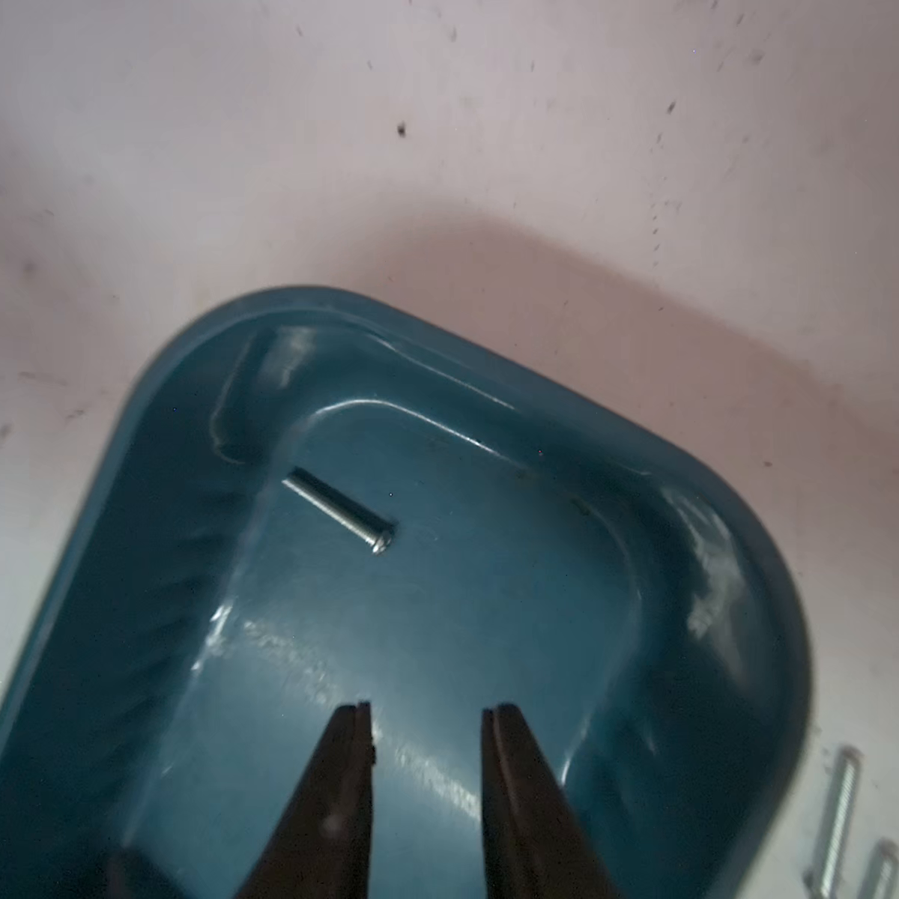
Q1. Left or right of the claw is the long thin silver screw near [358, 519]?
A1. left

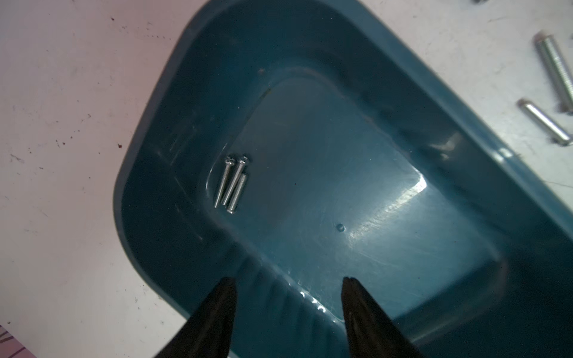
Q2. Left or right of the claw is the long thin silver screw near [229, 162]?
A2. left

